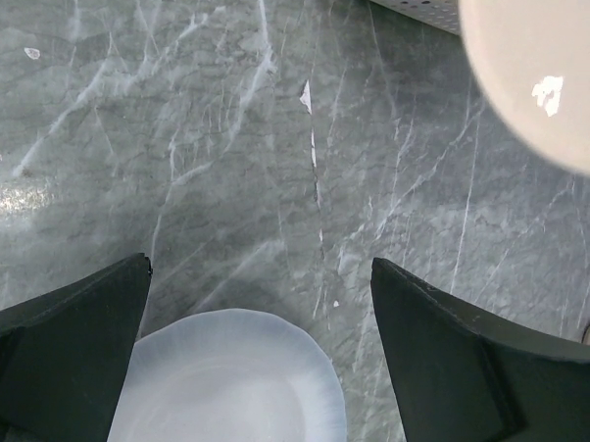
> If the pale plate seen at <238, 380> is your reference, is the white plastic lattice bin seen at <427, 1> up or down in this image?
Up.
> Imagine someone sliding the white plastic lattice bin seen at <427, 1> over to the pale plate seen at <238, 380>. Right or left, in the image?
Left.
